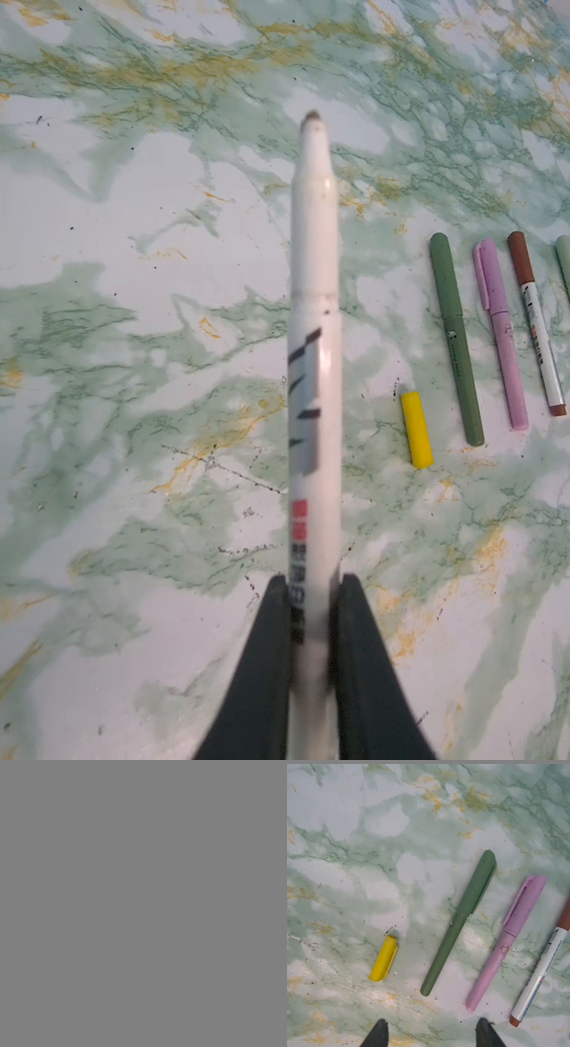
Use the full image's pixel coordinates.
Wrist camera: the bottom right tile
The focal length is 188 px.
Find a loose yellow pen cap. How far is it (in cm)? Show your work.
Location: (383, 958)
Opposite edges: (375, 981), (395, 935)
Apparent size = √((395 − 375)² + (981 − 935)²) = 50 px
Real size ≈ 4.4 cm
Depth = focal length × real size / apparent size = 188 × 4.4 / 50 = 16.5 cm
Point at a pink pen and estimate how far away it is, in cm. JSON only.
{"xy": [505, 944], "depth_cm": 17.4}
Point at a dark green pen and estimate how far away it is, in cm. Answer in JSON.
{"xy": [458, 923], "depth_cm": 17.1}
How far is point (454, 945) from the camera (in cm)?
18.4
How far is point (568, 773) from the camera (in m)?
0.17
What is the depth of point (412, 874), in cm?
17.6
